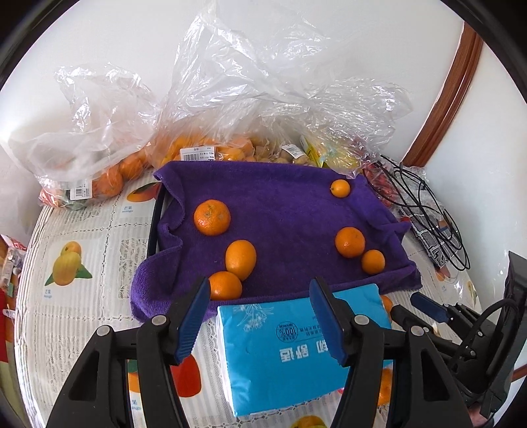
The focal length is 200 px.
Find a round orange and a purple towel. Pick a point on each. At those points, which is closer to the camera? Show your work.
Round orange: pixel (211, 214), depth ≈ 21.8 cm
Purple towel: pixel (284, 208), depth ≈ 29.0 cm
Depths: 21.8 < 29.0
Closer to the camera: round orange
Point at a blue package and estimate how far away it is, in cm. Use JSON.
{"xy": [277, 361], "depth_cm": 11.6}
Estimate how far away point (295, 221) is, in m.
0.280
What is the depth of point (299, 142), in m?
0.402
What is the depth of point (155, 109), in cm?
15.5
